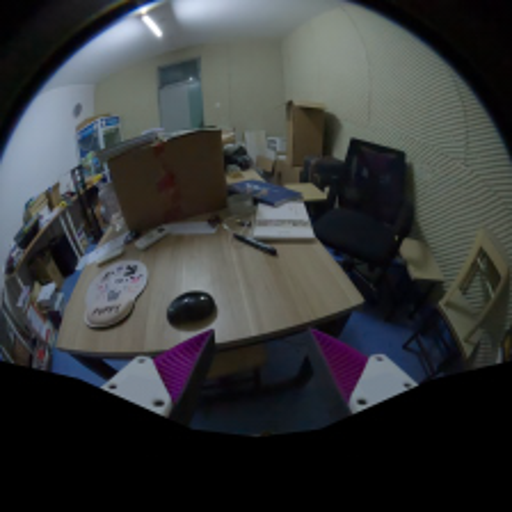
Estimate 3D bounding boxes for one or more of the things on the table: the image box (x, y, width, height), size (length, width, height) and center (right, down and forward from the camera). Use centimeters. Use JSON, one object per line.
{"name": "black computer mouse", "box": [167, 290, 50, 35], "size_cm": [9.9, 5.6, 3.0], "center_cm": [-13.1, 10.9, 37.3]}

